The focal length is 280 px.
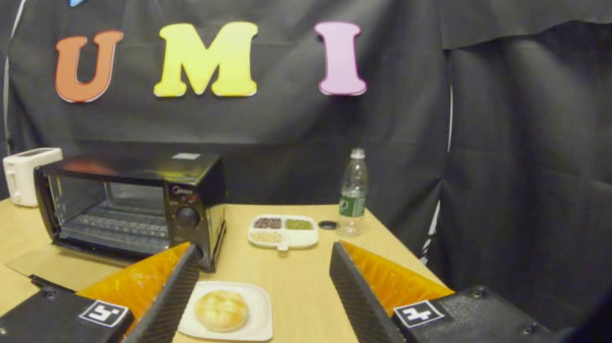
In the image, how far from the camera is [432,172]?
99.8cm

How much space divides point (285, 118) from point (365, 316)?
2.681ft

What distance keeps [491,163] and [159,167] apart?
37.26 inches

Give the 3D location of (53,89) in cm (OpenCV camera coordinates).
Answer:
(-95.5, -33.0, 63.0)

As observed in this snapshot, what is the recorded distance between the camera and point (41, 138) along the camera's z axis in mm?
661

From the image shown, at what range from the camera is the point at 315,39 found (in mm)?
826

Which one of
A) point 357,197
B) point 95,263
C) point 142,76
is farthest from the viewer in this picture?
point 142,76

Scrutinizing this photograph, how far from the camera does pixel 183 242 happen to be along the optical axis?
1.279 feet

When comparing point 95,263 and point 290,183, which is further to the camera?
point 290,183

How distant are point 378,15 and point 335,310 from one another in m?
1.023

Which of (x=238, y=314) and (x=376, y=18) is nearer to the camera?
(x=238, y=314)

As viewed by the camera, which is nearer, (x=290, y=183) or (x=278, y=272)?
(x=278, y=272)

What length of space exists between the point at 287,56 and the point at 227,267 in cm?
74.2

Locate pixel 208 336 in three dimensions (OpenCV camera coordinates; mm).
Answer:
(-114, 255, 273)

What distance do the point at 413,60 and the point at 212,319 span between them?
1.064m

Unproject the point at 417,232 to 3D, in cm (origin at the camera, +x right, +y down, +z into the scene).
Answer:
(49.0, 30.6, 106.9)

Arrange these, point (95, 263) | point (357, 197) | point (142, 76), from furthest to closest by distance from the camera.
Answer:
1. point (142, 76)
2. point (357, 197)
3. point (95, 263)

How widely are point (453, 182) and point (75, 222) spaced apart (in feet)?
3.869

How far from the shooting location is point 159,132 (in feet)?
2.582

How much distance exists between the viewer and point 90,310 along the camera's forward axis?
5.7cm

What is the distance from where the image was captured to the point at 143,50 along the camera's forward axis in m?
0.699

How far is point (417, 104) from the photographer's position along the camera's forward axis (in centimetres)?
92.9

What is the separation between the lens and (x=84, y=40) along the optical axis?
2.028ft
